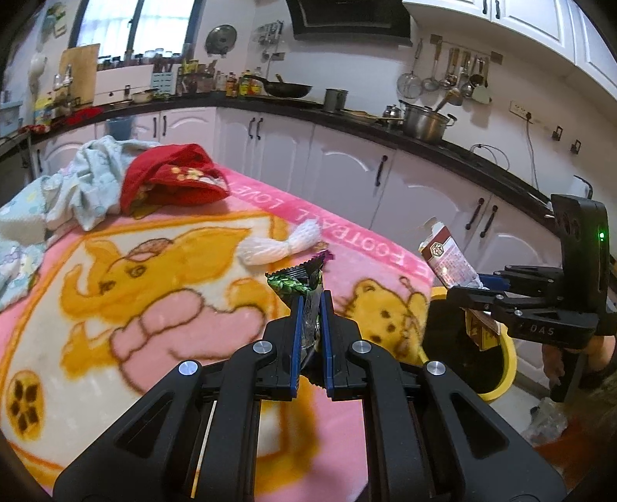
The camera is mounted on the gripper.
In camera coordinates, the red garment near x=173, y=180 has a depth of 36.4 centimeters.
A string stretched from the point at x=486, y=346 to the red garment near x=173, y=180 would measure 51.0 centimeters.
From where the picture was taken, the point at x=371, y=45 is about 104.7 centimeters away.
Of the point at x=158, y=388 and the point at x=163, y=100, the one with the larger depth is the point at x=163, y=100.
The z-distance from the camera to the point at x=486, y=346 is 17.7 centimeters.
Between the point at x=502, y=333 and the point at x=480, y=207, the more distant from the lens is the point at x=480, y=207.
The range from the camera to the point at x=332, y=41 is 117.3 centimeters.
